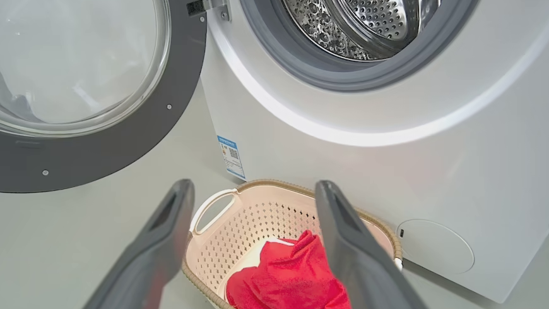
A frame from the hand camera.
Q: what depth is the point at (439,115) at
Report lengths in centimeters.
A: 37.6 centimeters.
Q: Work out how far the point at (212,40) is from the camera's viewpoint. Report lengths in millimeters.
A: 525 millimeters.
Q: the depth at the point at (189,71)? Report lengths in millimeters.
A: 471 millimeters.
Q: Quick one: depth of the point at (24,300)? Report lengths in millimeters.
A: 521 millimeters.
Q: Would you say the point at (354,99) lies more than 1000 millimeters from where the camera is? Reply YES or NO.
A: NO.
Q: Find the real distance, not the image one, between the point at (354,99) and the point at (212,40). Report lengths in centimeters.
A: 25.4 centimeters.
